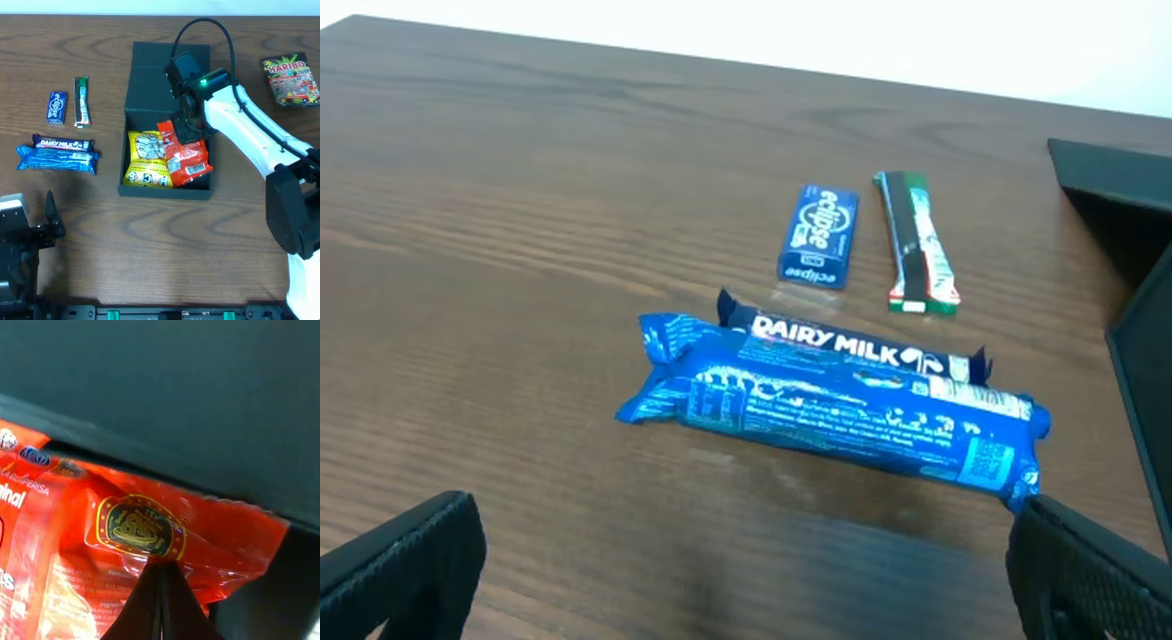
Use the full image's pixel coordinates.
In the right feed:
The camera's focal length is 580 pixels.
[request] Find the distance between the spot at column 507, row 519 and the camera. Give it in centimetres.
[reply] 23.6 cm
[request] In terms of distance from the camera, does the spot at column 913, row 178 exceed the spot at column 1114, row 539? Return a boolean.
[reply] true
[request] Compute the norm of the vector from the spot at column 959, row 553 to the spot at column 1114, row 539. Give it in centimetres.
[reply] 17.6 cm
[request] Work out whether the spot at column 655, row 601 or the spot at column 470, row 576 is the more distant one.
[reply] the spot at column 655, row 601
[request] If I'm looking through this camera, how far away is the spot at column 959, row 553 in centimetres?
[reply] 23.5 cm
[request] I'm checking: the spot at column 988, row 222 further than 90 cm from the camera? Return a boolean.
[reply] false
